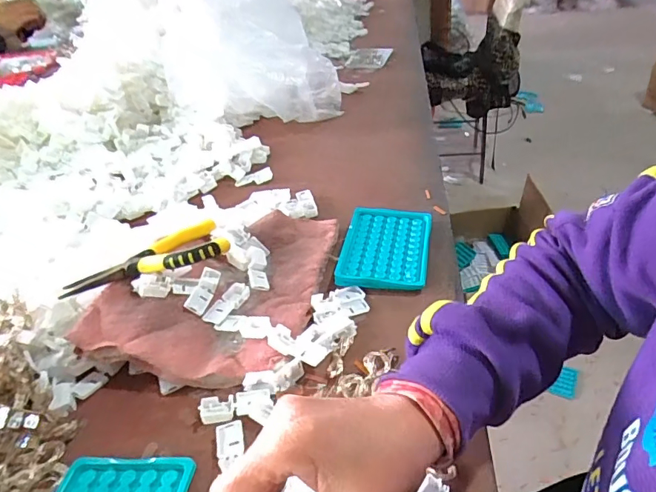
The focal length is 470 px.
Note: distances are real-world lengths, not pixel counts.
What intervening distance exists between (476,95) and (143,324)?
1.662m

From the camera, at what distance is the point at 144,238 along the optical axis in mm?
613

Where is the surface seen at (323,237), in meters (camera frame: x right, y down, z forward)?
(-0.004, -0.010, 0.567)

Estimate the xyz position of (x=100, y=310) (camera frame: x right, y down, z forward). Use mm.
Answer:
(-211, 60, 467)

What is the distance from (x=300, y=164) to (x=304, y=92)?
0.171m

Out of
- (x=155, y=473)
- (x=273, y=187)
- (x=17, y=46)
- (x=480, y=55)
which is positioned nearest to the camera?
(x=155, y=473)

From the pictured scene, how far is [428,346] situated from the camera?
305 millimetres

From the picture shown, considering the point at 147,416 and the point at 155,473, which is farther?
the point at 147,416

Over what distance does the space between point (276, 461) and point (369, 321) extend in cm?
25.6

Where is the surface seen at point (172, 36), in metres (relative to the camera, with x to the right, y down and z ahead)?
(-0.231, -0.317, 0.742)

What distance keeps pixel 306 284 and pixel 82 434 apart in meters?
0.232

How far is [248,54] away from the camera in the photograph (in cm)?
78.8

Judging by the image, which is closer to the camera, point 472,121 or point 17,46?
point 17,46

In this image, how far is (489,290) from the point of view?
326mm

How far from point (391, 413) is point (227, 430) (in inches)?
7.36

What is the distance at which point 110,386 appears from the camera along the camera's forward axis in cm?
45.2

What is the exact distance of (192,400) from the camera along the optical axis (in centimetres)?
42.1

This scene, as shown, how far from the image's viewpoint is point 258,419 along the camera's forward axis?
391mm

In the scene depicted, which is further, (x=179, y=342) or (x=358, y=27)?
(x=358, y=27)

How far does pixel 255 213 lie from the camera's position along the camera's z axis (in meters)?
0.625

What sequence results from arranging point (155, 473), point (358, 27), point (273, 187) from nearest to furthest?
point (155, 473) < point (273, 187) < point (358, 27)

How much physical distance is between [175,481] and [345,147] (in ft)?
1.808

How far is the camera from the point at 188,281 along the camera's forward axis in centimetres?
48.8
